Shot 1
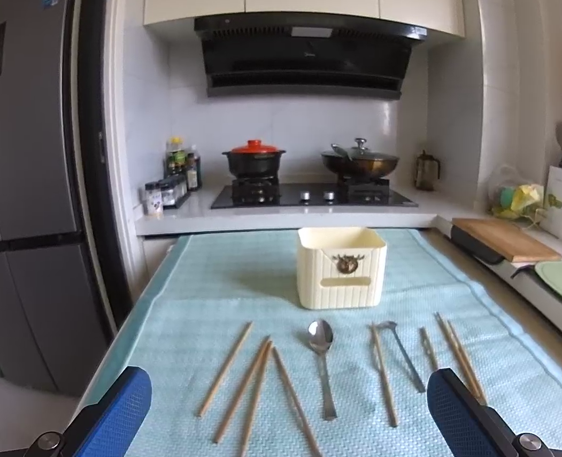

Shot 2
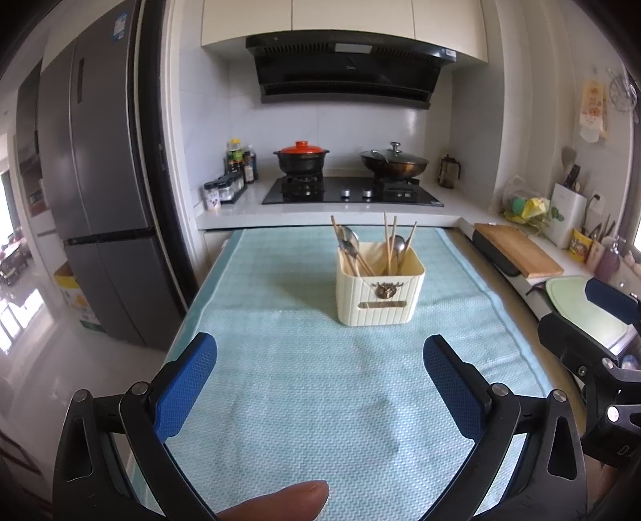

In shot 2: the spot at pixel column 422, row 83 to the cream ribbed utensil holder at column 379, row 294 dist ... 115.2 cm
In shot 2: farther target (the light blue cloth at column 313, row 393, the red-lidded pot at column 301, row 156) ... the red-lidded pot
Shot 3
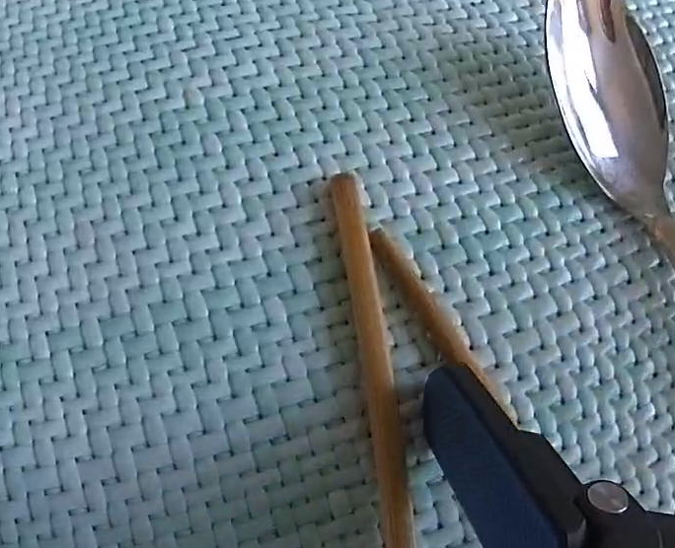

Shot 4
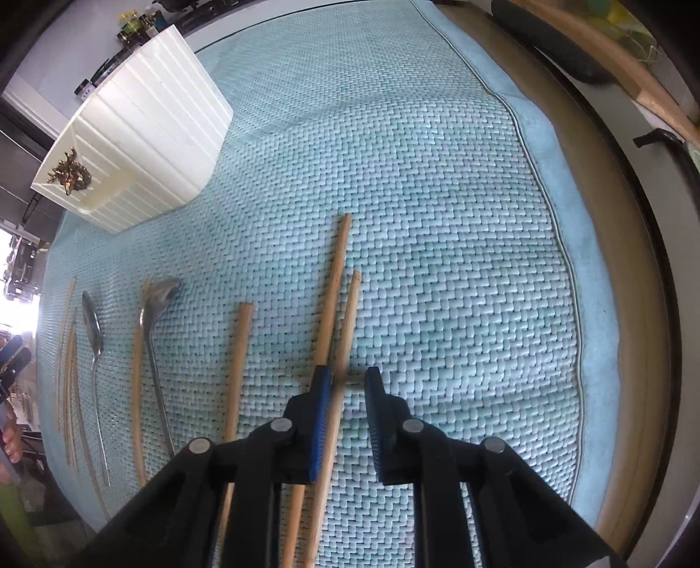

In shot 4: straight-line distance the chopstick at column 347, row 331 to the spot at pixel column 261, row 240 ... 7.5 cm
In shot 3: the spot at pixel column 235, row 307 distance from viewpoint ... 12.8 cm
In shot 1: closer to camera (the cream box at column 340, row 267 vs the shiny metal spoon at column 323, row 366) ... the shiny metal spoon
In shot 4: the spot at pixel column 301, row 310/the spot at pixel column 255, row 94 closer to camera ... the spot at pixel column 301, row 310
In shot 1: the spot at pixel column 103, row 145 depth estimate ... 89.2 cm
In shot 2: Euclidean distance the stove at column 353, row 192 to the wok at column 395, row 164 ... 22.5 cm
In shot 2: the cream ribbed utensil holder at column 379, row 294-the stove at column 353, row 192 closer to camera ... the cream ribbed utensil holder
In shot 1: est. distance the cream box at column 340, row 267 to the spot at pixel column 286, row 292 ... 15.2 cm
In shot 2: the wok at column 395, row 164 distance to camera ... 93.2 cm
